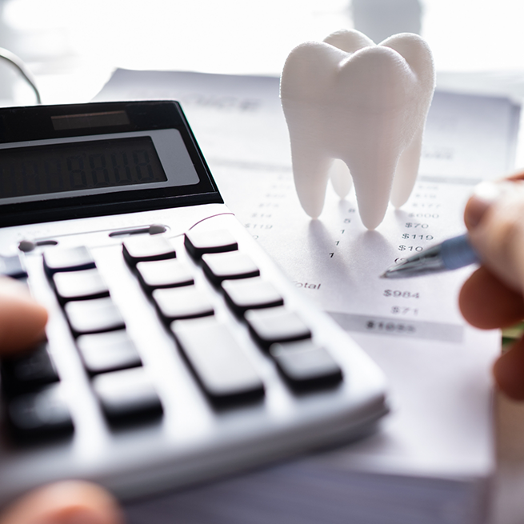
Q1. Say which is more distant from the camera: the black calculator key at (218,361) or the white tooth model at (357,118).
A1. white tooth model

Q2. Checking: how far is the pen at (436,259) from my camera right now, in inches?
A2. 10.1

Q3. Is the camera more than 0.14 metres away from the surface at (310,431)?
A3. Yep.

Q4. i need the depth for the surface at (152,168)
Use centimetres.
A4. 30.4

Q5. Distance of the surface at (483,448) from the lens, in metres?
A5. 0.213

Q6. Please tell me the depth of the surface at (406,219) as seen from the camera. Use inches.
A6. 12.7

